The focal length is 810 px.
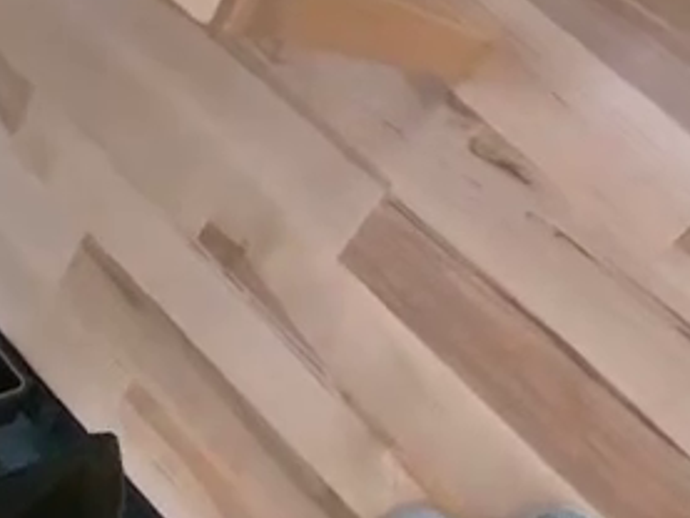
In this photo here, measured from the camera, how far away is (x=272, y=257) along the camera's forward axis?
1.254 feet

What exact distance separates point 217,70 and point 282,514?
0.22m

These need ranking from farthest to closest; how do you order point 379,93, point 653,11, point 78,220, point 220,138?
point 78,220 → point 220,138 → point 379,93 → point 653,11

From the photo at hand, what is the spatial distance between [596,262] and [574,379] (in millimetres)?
48

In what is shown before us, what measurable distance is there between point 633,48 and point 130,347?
285mm

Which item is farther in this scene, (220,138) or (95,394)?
(95,394)

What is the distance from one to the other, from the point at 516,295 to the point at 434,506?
105 millimetres

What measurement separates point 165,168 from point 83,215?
0.06 metres

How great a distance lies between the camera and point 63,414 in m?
0.46

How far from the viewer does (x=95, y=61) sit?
0.42 m

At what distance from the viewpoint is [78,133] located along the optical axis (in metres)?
0.43

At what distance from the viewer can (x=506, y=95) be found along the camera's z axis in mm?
323

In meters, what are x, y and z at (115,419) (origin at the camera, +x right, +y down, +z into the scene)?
(-0.126, 0.089, 0.442)

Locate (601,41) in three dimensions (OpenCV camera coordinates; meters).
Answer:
(0.095, -0.080, 0.304)

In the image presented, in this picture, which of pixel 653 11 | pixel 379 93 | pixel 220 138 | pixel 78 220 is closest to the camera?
pixel 653 11

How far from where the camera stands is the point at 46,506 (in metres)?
0.08

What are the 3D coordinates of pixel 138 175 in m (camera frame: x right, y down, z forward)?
(-0.104, -0.041, 0.415)

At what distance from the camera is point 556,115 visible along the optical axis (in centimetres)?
31.5

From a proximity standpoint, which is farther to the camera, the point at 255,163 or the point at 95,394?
the point at 95,394

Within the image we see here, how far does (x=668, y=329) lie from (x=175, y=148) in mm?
242

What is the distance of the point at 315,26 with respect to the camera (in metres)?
0.21

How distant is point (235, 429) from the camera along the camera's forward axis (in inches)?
15.89

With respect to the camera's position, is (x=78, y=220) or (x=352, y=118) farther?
(x=78, y=220)
